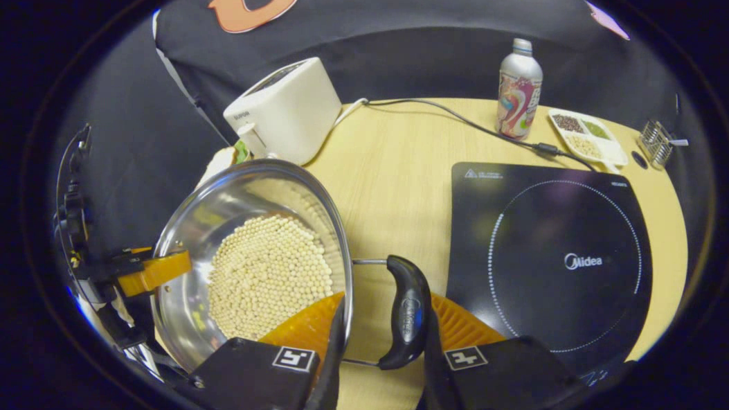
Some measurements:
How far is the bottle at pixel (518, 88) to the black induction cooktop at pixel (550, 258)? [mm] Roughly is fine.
about 268 millimetres

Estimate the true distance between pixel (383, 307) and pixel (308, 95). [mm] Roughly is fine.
about 425 millimetres

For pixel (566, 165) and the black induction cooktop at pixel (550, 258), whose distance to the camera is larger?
pixel (566, 165)

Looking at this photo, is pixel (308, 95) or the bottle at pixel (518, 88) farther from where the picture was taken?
pixel (308, 95)

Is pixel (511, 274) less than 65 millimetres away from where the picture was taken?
no

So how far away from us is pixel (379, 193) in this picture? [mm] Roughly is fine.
about 330 millimetres

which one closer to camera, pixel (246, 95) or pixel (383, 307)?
pixel (383, 307)

